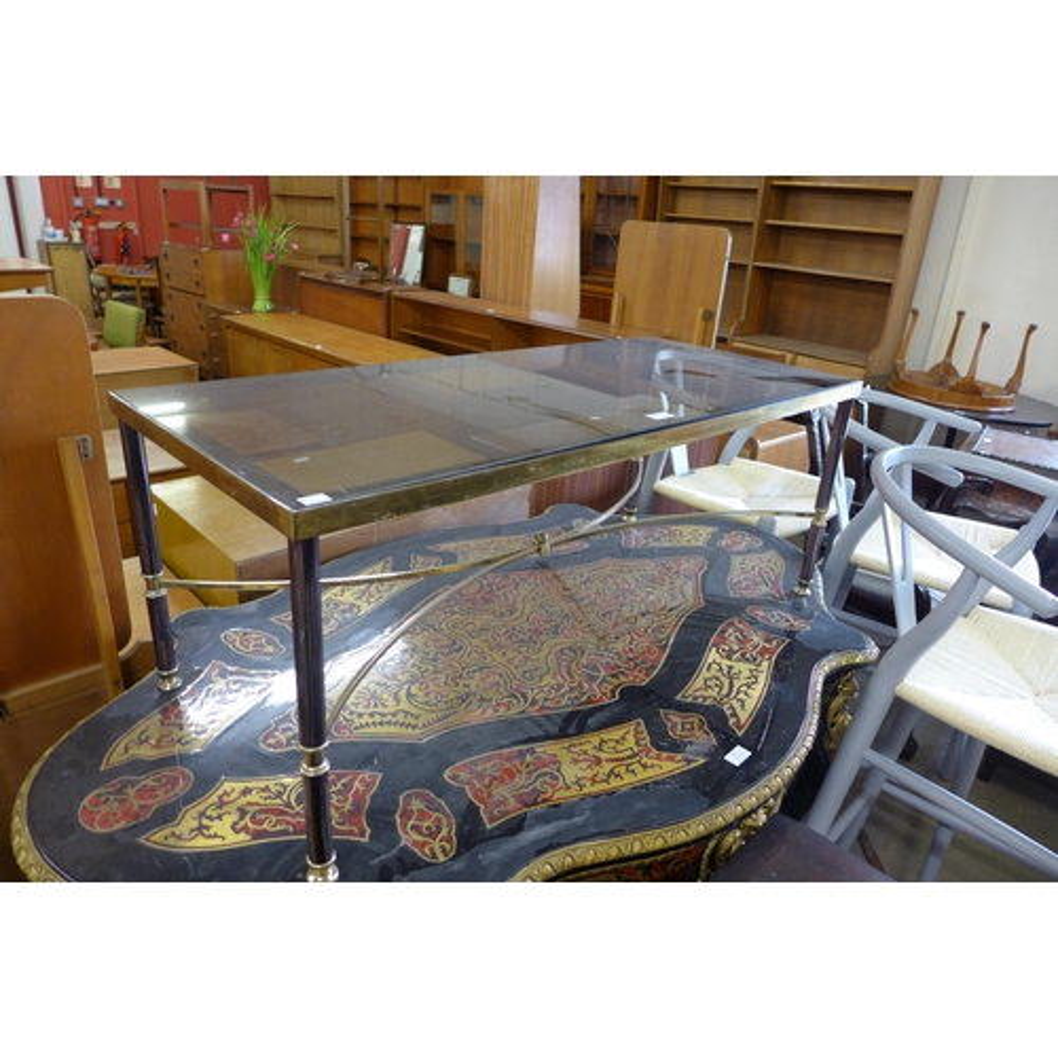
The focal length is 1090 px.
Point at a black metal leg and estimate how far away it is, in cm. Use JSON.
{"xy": [314, 705], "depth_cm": 120.0}
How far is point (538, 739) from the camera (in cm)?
156.4
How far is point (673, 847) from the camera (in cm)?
142.4
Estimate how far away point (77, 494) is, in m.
1.56
